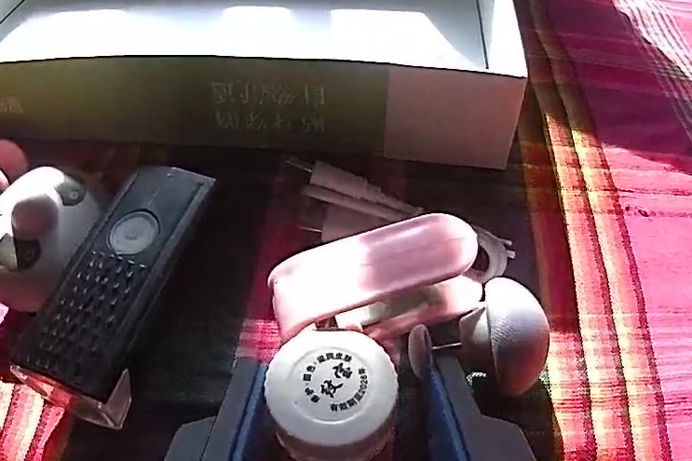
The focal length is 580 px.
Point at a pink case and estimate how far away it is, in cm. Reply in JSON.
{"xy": [384, 264], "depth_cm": 12.3}
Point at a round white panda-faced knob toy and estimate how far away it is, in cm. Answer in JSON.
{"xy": [47, 213], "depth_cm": 13.5}
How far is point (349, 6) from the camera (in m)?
0.233
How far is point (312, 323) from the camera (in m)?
0.120
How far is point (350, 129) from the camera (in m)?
0.164
